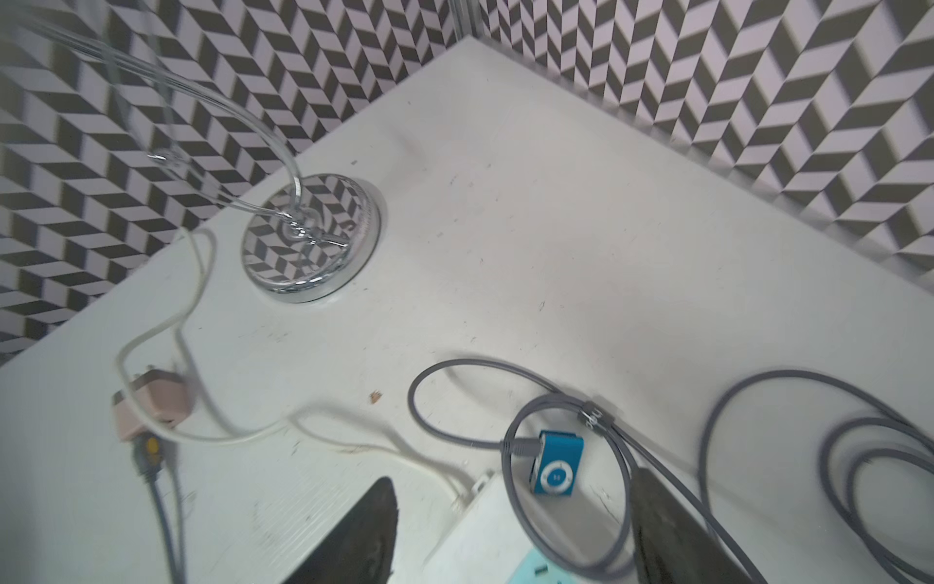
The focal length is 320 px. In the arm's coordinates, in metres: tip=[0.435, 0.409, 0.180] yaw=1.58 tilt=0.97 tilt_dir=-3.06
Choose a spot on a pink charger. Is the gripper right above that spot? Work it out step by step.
Pink charger: at (160, 388)
Spot straight below the gripper: (519, 496)
Offset right in the image ≈ -0.316 m
Offset up in the image ≈ 0.077 m
Image right, in the arm's axes = (cos(yaw), sin(yaw)) = (cos(1.58), sin(1.58)) = (-0.009, 1.000)
Image up, in the arm's axes = (-sin(yaw), cos(yaw)) = (-1.000, -0.009)
Move = offset right × image right + offset up × image up = -0.316 × (-0.009, 1.000) + 0.077 × (-1.000, -0.009) = (-0.074, -0.317) m
Goal = tip + move = (0.435, 0.409) + (-0.074, -0.317) = (0.361, 0.092) m
Distance to move = √((-0.074)² + (-0.317)²) = 0.326 m
Lined up (within 0.02 m)? 0.326 ≥ 0.02, so no
